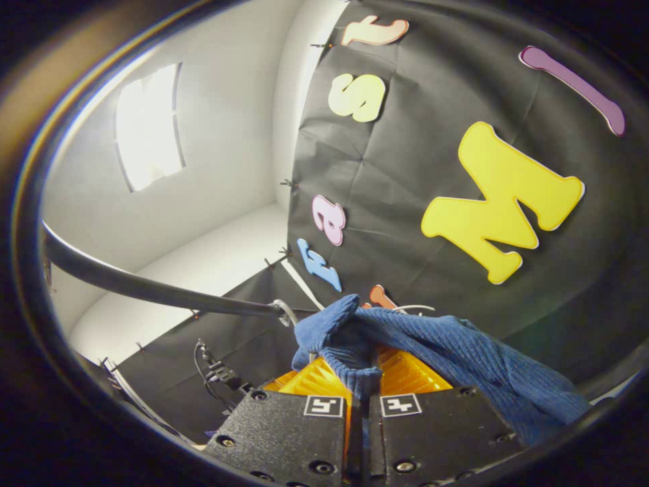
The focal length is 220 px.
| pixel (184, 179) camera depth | 62.4 inches |
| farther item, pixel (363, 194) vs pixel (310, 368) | pixel (363, 194) |
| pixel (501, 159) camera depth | 11.6 inches |
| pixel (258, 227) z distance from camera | 89.6 inches |
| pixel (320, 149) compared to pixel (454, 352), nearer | pixel (454, 352) |
